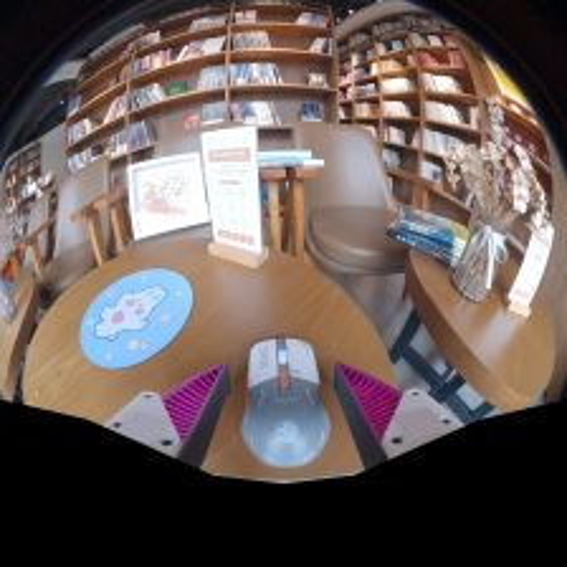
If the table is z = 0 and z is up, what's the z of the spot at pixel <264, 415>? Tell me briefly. It's 1.5 inches up.
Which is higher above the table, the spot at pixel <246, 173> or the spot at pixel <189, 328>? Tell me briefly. It's the spot at pixel <246, 173>.
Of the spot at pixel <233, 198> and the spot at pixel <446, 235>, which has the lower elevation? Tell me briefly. The spot at pixel <446, 235> is lower.
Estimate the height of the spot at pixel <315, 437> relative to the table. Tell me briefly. Its height is 1.1 inches.
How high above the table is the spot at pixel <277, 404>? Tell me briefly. It's 1.6 inches up.
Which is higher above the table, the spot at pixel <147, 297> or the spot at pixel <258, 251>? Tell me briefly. The spot at pixel <258, 251> is higher.
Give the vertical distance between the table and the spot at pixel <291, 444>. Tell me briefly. It's 1.3 inches up.
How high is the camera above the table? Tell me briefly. The camera is at 7.8 inches.
